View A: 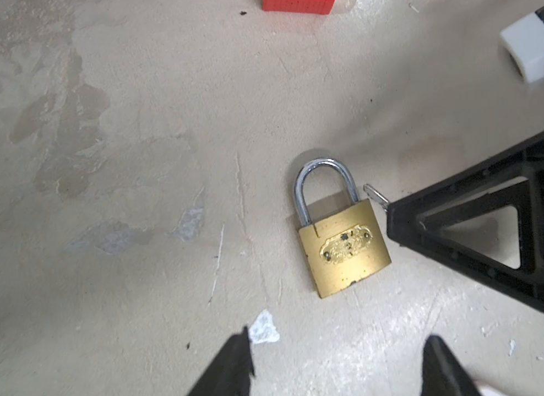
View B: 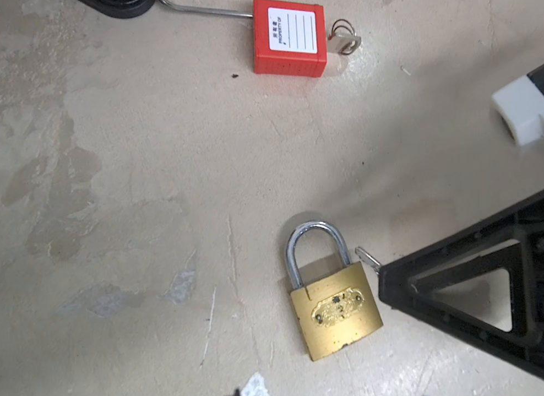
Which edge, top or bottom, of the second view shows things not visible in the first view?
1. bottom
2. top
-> 2.
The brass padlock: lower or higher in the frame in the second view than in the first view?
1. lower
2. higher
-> 1.
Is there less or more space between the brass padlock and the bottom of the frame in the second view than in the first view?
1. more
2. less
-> 2.
